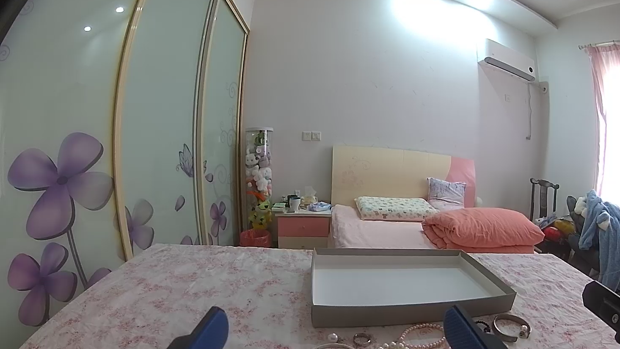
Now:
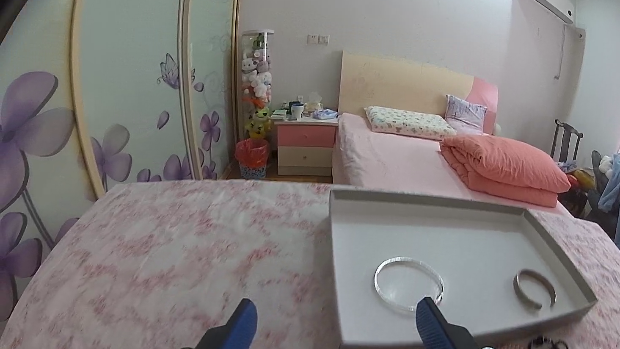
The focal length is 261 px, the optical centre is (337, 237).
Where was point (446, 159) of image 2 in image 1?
[428, 237]
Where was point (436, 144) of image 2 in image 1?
[419, 224]
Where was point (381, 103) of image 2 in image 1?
[369, 193]
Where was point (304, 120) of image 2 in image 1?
[301, 213]
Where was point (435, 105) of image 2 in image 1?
[418, 189]
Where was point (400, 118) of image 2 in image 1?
[386, 205]
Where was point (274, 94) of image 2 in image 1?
[274, 189]
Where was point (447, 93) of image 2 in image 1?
[427, 176]
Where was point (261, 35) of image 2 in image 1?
[261, 132]
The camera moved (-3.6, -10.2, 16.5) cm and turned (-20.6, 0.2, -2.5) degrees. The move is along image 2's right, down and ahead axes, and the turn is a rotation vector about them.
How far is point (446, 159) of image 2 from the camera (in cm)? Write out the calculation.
In image 1: (428, 237)
Lens distortion: too large to triangulate
Depth ≈ 142.1 cm
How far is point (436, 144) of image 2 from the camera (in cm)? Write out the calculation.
In image 1: (419, 224)
Lens distortion: too large to triangulate
Depth ≈ 165.3 cm
